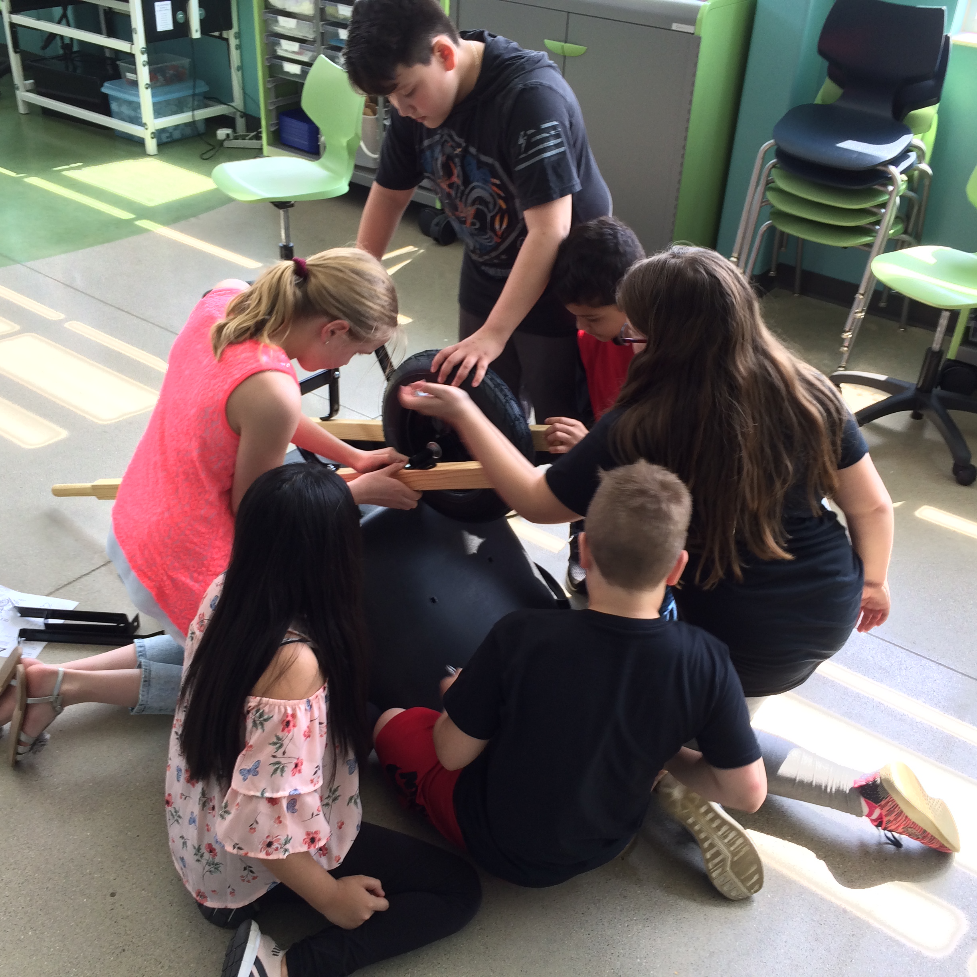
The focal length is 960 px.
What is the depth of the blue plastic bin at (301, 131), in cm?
477.7
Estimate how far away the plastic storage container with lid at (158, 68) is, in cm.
534.0
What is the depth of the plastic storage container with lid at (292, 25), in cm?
452.0
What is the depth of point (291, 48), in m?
4.516
